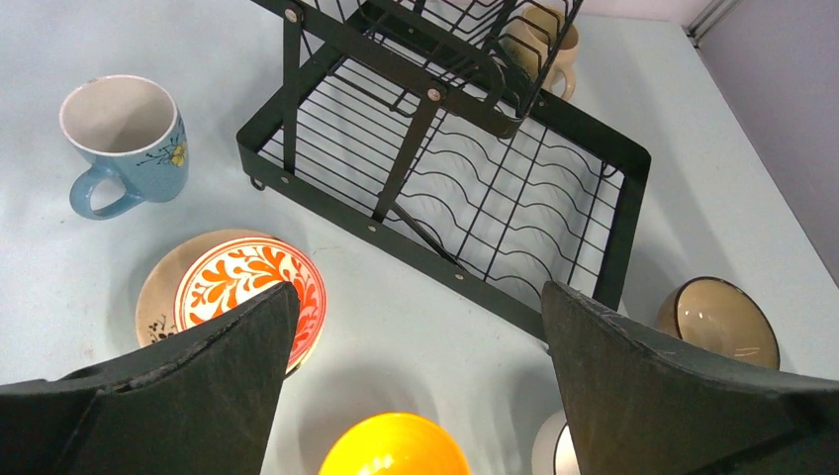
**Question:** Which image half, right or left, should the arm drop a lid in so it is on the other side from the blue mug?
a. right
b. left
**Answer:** a

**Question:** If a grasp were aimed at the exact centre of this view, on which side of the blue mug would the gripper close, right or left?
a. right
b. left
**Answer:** a

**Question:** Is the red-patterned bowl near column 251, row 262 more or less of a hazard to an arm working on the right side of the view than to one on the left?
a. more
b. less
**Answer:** b

